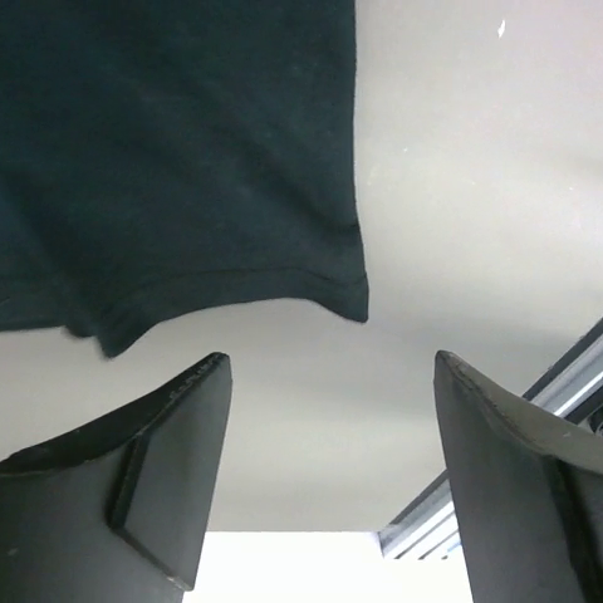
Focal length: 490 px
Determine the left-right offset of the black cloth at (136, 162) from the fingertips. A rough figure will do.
Just about 7 centimeters to the left.
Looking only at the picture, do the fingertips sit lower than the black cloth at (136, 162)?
Yes.
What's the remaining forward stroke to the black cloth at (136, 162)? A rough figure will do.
About 6 centimeters.
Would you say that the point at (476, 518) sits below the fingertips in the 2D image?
Yes.
